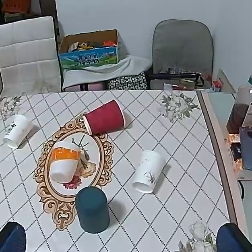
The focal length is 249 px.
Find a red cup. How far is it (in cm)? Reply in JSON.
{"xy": [104, 120], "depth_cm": 71.1}
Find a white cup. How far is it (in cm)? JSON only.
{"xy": [148, 172], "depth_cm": 58.8}
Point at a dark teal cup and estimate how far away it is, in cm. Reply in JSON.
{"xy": [93, 209], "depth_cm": 47.6}
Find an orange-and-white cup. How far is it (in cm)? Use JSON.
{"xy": [64, 162], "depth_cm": 60.4}
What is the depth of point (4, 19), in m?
3.408
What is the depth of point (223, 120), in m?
0.804
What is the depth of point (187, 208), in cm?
58.1
